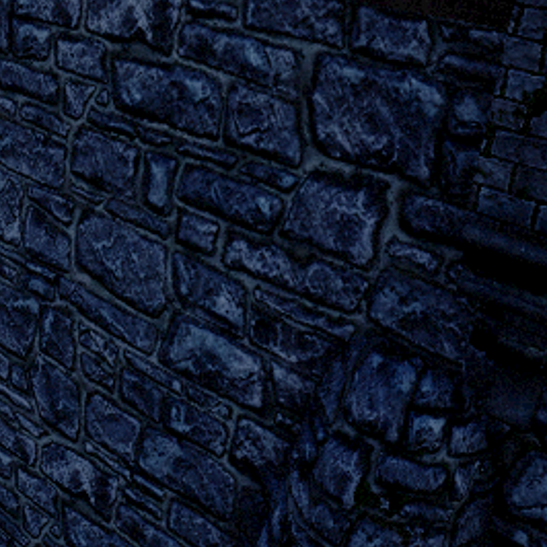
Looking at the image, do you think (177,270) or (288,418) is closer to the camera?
(288,418)

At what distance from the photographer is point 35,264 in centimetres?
775

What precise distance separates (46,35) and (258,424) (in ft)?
14.4

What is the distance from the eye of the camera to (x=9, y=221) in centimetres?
788

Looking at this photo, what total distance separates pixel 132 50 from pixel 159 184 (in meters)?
1.28

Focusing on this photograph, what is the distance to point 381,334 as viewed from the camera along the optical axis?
529cm

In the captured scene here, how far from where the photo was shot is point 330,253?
541 cm

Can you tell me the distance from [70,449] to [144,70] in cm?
429

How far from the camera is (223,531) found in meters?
6.88

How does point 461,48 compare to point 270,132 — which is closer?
point 461,48

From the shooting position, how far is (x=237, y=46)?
548 centimetres

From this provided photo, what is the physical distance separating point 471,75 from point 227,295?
9.84 ft

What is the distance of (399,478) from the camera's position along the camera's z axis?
4.78m

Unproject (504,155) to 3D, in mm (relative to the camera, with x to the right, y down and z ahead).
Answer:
(1434, -731, 3862)

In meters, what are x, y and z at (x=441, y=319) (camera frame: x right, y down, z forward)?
(1.27, 0.34, 4.94)

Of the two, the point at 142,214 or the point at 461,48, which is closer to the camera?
the point at 461,48

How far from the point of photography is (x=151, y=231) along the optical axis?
658 cm

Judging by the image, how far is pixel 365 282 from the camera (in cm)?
527

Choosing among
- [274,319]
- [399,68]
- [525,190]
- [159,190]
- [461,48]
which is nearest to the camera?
[525,190]

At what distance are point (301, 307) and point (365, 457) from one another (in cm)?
136

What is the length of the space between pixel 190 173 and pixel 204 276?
95 centimetres

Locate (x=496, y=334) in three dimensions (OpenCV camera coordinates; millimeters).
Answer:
(1623, 431, 4704)

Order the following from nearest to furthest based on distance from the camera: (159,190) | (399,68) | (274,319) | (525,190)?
(525,190)
(399,68)
(274,319)
(159,190)
